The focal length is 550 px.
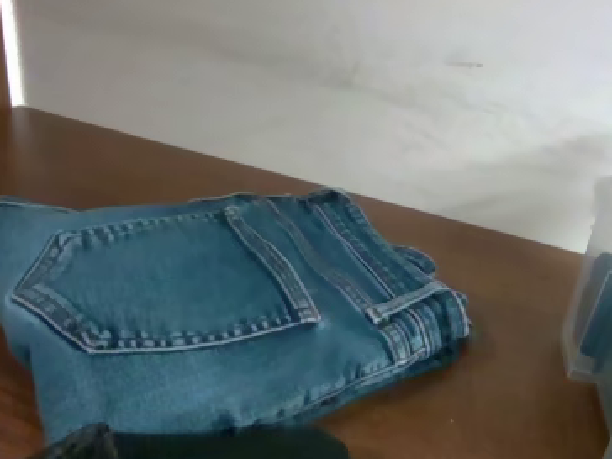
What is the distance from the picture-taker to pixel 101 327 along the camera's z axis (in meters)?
0.29

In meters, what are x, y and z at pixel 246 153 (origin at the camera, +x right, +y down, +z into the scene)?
(-0.068, -0.090, 0.678)

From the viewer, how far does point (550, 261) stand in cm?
55.6

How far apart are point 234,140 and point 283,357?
41.6 centimetres

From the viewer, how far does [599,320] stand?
34.8 cm

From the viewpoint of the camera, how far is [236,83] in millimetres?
645

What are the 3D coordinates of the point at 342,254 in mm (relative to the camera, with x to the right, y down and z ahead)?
(28, 19, 412)

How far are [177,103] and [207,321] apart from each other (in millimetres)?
427

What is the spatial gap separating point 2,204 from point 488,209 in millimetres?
456

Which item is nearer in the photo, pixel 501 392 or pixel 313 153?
pixel 501 392

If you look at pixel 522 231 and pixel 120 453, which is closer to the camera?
pixel 120 453

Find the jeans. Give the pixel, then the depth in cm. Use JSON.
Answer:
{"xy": [202, 305], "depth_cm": 32.7}

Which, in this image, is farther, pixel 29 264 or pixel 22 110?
pixel 22 110

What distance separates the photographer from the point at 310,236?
1.396 feet

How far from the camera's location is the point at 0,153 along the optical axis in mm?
614

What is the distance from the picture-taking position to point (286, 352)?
30.9 cm

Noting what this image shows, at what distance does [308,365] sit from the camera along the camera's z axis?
0.30 m

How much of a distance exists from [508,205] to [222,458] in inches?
17.94
